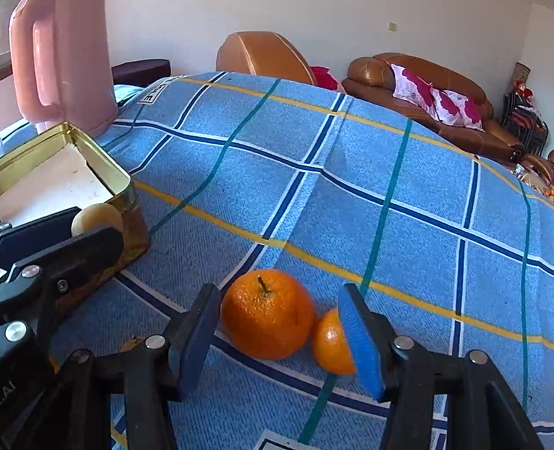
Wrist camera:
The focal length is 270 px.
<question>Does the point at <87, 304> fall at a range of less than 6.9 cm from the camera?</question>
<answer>No</answer>
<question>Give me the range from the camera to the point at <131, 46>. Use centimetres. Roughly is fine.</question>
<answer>166 cm.</answer>
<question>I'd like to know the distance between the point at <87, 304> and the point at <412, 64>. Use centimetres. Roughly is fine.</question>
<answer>Looks like 285 cm.</answer>
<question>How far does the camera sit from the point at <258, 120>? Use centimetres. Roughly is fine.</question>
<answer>Approximately 26 cm.</answer>
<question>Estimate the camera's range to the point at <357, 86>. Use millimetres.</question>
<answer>2023 mm.</answer>
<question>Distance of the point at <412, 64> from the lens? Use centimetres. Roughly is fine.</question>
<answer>Around 201 cm.</answer>
